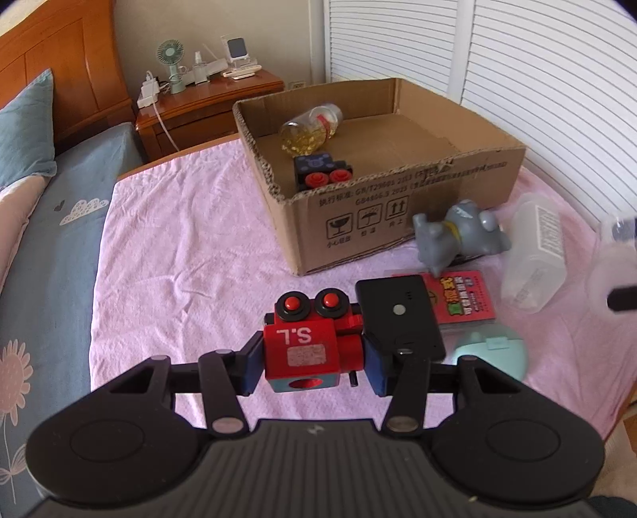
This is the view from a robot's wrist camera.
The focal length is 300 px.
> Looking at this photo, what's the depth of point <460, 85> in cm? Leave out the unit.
55
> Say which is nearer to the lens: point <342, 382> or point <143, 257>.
point <342, 382>
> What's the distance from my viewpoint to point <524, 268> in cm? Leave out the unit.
17
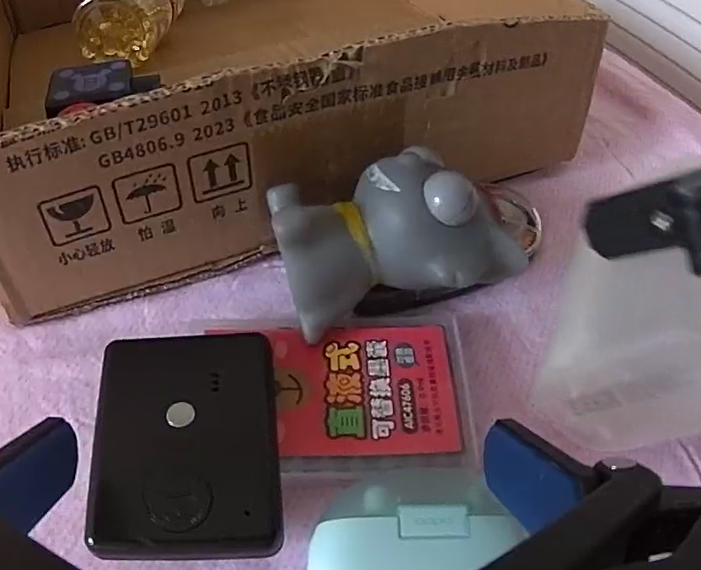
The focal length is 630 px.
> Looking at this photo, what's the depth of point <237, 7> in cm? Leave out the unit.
35
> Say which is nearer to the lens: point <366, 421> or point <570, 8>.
point <366, 421>
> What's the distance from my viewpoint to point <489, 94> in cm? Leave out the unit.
22
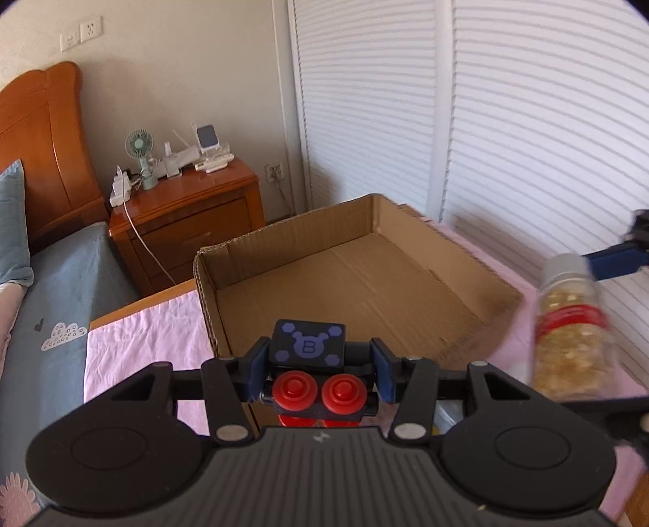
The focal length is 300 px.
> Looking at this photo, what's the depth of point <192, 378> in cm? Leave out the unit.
9
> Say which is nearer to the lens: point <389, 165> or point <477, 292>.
point <477, 292>
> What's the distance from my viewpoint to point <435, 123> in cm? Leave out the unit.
57
